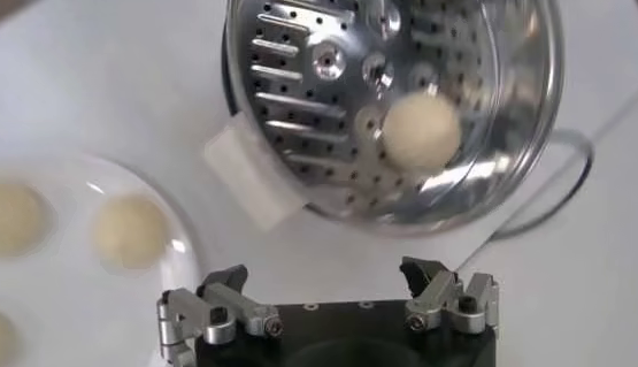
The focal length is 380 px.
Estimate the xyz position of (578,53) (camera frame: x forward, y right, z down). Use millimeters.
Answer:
(623, 421, -211)

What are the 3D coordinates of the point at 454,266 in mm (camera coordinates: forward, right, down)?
(582, 205, 126)

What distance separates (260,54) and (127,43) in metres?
0.205

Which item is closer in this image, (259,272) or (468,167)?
(468,167)

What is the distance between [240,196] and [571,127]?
58.7 cm

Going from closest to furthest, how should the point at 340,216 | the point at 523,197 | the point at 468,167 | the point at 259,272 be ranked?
the point at 340,216 → the point at 468,167 → the point at 259,272 → the point at 523,197

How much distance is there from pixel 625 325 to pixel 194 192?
76.4 cm

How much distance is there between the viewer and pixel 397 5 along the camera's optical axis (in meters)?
0.378

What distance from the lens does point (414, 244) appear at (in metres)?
0.562

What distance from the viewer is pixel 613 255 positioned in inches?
26.22

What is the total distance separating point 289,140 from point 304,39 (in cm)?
9.5

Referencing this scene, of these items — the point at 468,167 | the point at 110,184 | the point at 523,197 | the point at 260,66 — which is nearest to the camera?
the point at 260,66

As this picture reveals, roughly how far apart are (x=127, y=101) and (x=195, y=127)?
0.274 feet

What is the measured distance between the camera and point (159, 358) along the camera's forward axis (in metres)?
0.454

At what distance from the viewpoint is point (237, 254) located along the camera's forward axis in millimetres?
484

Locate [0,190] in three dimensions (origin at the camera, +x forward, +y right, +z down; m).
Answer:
(0.396, -0.348, 0.007)

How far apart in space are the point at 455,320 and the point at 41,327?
0.465 m

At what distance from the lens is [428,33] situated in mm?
389

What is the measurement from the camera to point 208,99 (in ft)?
1.532

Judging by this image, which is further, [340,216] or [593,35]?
[593,35]

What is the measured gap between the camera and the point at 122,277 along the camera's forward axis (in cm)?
43.9

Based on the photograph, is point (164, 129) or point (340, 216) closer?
point (340, 216)

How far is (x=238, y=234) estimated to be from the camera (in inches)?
19.07
